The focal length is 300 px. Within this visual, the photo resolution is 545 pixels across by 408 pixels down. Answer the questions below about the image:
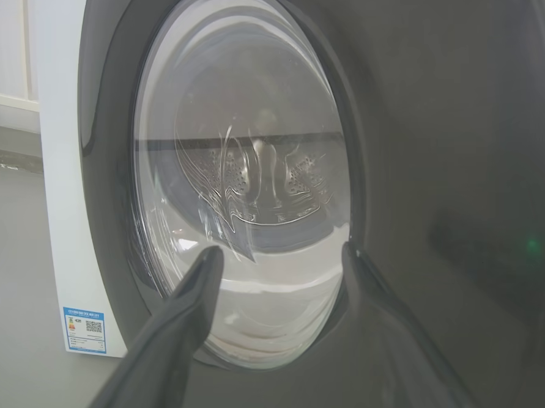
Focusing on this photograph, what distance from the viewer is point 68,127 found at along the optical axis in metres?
0.370

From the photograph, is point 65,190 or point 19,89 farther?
point 19,89

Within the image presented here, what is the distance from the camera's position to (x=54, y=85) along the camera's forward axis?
1.139 ft

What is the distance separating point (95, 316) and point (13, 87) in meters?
1.092

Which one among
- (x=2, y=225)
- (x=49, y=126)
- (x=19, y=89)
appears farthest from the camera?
(x=19, y=89)

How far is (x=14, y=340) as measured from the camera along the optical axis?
1.844ft

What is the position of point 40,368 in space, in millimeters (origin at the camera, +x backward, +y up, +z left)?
(-528, -285, 400)

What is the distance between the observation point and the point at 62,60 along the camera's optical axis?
0.335 meters

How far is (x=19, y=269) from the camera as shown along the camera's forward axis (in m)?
0.717

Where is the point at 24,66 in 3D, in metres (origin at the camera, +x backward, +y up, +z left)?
(-1.080, 0.494, 0.892)

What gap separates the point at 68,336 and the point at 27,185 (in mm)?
780

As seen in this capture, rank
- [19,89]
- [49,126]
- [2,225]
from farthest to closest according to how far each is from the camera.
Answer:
[19,89] > [2,225] > [49,126]

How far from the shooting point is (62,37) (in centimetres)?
32.5

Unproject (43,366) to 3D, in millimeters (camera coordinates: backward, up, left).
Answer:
(-532, -283, 399)

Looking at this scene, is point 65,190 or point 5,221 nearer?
point 65,190

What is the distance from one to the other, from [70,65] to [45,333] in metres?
0.519

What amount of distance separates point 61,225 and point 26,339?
0.310 metres

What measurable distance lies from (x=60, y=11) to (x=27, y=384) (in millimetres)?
565

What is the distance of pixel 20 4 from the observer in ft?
3.233

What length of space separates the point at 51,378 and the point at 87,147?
433 millimetres

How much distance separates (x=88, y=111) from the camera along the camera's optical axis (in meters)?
0.324

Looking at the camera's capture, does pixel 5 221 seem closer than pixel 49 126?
No

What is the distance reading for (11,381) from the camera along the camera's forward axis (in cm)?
49.8
